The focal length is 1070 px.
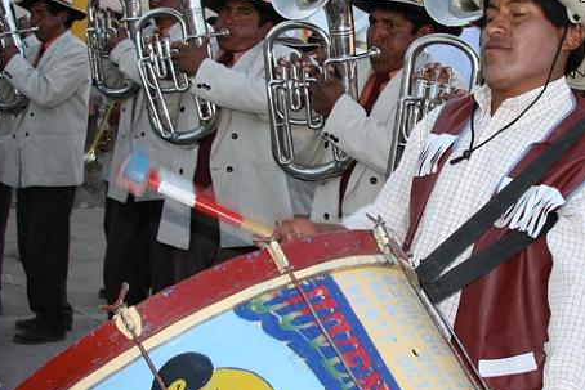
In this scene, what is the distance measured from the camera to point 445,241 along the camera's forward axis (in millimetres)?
2553

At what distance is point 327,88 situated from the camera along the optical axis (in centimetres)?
524

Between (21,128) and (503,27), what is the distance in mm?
4741

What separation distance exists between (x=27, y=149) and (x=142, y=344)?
199 inches

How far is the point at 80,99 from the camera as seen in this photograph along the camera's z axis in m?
6.99

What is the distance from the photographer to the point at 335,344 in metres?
1.97

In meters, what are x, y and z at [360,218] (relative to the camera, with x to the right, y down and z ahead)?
(0.18, 0.06, 2.88)

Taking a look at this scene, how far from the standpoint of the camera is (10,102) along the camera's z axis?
7271 millimetres

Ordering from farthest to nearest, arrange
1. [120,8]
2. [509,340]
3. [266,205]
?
[120,8] → [266,205] → [509,340]

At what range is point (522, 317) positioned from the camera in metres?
2.46

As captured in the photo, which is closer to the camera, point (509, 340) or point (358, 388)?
point (358, 388)

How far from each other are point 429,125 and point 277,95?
2566 mm

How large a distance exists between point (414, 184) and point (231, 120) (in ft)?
10.2

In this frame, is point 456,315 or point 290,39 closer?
point 456,315

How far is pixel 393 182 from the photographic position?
2.99 meters

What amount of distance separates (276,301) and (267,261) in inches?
3.2

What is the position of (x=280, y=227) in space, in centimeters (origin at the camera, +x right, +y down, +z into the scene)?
(-3, 8, 259)

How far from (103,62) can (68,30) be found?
1.25 ft

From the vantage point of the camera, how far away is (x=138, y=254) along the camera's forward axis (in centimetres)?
655

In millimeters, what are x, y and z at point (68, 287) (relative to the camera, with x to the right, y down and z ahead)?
(-1619, 672, 7987)

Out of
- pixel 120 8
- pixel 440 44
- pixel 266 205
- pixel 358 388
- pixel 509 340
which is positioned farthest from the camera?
pixel 120 8

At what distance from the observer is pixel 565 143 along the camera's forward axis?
2533 mm

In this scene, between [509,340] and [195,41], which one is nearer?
[509,340]
